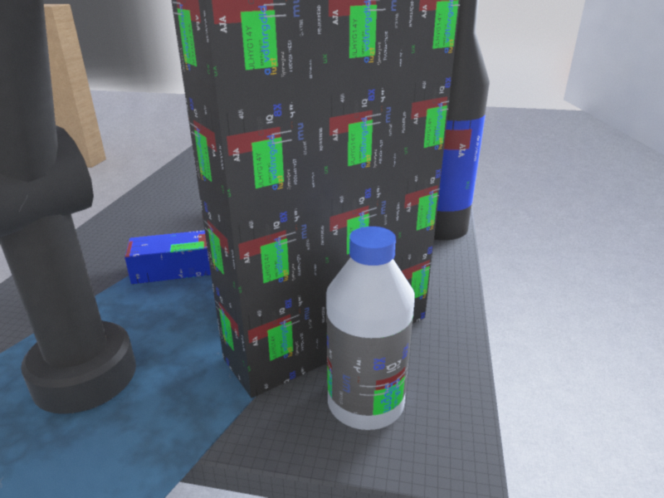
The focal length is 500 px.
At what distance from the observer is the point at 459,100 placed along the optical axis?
543 millimetres

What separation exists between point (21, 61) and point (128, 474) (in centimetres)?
26.4

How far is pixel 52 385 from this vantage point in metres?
0.368

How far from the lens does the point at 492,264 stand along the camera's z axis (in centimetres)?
219.9

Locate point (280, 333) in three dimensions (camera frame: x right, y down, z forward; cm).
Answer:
(-3.9, 6.5, 38.7)

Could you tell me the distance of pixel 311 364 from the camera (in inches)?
16.63

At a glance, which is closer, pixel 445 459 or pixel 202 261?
pixel 445 459

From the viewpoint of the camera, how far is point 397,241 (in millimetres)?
419

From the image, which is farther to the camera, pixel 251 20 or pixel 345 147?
pixel 345 147

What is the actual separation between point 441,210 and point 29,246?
435 millimetres

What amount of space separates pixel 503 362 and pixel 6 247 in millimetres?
1585

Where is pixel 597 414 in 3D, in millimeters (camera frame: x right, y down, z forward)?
(775, 484, 1464)

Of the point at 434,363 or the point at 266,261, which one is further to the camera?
the point at 434,363

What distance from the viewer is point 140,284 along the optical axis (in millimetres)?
543

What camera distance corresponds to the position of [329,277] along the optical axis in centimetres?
39.2

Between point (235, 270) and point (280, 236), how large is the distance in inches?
1.50

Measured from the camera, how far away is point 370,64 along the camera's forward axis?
33.1cm
